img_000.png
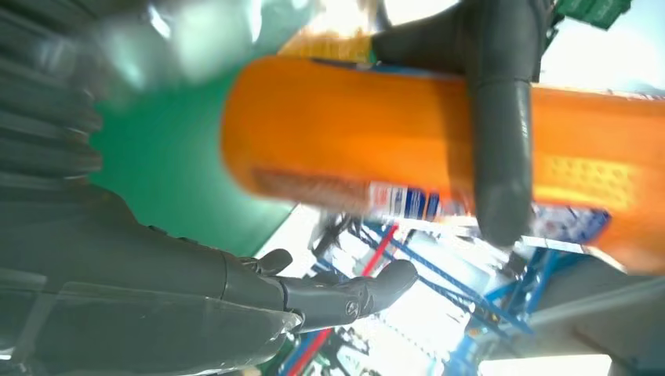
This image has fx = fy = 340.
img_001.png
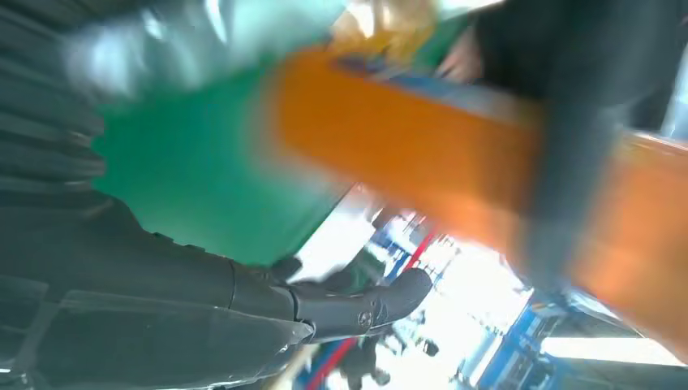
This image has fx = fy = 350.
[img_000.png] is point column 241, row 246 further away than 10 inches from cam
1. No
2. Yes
2.

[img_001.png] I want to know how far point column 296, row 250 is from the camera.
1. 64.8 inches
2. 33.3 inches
2.

